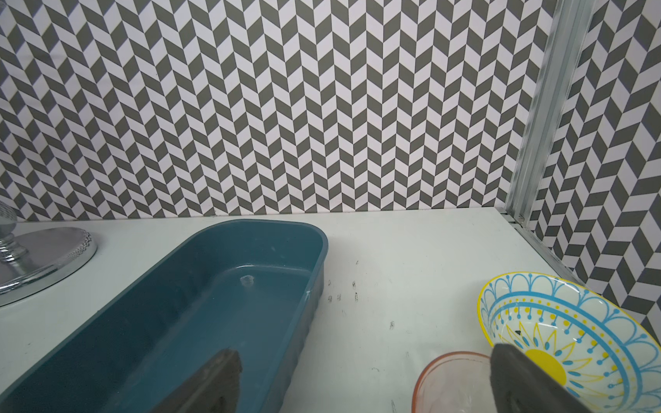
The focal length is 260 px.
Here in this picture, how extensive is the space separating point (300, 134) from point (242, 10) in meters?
0.184

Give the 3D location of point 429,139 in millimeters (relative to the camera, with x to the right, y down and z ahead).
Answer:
(173, -108, 441)

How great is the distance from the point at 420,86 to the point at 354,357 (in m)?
0.376

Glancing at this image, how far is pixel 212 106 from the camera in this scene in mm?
446

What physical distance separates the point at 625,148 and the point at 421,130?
0.823 feet

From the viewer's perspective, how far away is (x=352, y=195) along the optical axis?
0.490 meters

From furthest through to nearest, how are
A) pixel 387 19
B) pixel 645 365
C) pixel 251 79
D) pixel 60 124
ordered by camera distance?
pixel 60 124
pixel 251 79
pixel 387 19
pixel 645 365

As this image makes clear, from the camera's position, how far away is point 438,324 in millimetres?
270

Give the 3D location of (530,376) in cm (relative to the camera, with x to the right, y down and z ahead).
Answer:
(5.6, 4.4, 7.0)

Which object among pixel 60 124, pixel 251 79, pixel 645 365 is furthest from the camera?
pixel 60 124

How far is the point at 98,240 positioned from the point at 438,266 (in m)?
0.539

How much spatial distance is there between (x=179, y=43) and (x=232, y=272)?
1.108ft

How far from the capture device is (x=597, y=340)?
0.705ft

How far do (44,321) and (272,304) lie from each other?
0.829 feet

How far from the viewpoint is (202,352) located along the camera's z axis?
0.250 meters

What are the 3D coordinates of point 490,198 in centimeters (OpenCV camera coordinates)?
(30.4, -1.4, 47.5)

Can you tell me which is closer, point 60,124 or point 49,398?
point 49,398

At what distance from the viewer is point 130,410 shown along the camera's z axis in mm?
209

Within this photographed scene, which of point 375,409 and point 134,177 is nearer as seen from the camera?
point 375,409

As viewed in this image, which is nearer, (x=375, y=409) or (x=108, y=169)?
(x=375, y=409)

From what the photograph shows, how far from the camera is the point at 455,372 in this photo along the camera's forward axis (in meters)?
0.203

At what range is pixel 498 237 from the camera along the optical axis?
1.329 ft

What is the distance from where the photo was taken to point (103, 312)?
22.8cm
